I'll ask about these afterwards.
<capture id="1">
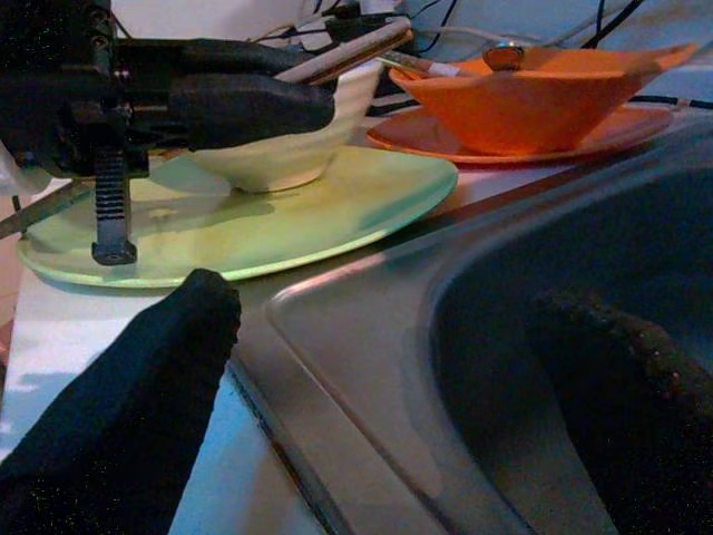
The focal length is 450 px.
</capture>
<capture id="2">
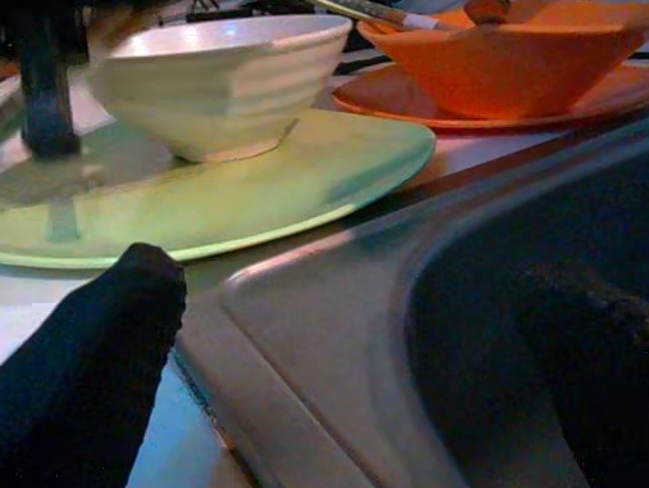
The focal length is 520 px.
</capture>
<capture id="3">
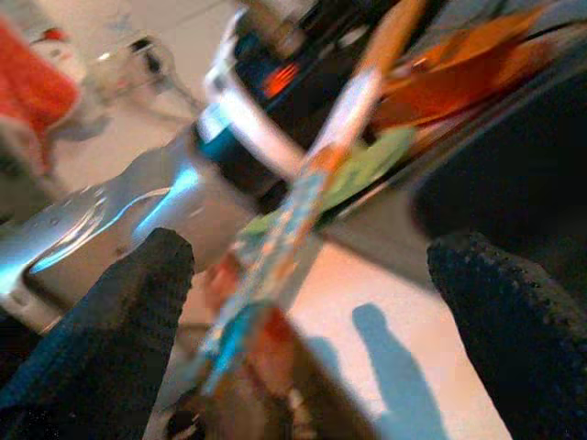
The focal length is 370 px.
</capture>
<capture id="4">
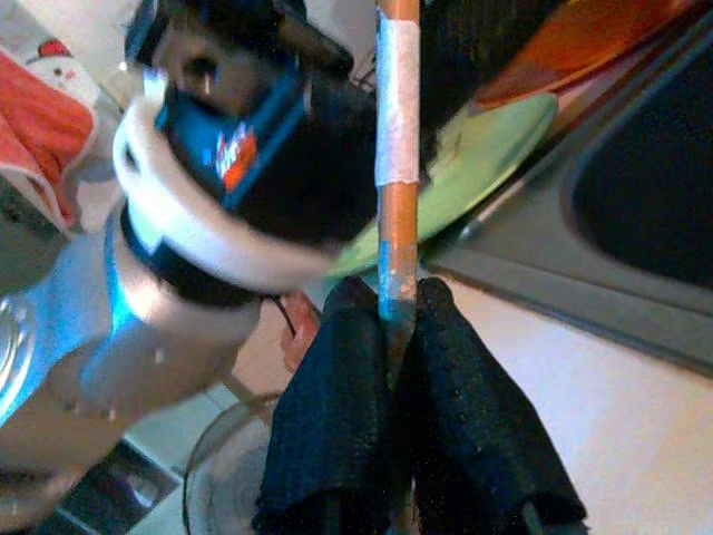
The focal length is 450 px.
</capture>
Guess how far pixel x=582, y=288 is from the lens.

19 centimetres

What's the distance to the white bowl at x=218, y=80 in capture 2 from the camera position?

23 centimetres

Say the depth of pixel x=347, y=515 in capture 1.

9 centimetres

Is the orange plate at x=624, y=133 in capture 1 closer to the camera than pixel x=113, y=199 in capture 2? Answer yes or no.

no

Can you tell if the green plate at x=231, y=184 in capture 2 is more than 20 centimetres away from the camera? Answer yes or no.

yes

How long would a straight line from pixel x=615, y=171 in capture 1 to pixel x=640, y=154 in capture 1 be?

4 centimetres

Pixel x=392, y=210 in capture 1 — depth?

22 centimetres

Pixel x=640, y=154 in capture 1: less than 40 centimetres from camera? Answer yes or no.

yes

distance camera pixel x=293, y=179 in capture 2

24 centimetres

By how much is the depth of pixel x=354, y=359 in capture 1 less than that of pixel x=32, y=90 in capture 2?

3 centimetres

